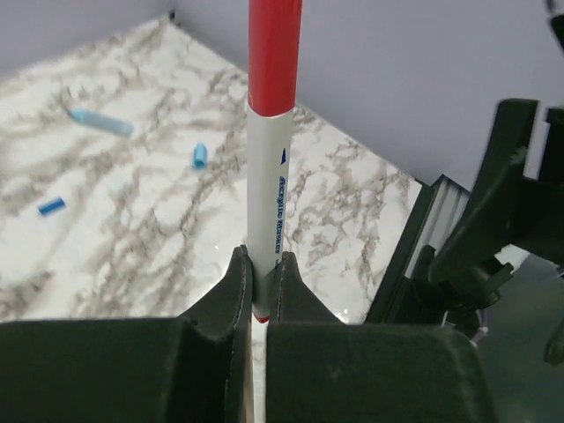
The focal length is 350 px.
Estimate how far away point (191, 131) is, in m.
0.624
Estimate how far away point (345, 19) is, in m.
0.655
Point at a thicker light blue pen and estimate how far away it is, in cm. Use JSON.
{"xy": [86, 118], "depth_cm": 56.3}
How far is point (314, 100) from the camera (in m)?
0.795
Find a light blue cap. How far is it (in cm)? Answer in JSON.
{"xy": [200, 152], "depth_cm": 57.8}
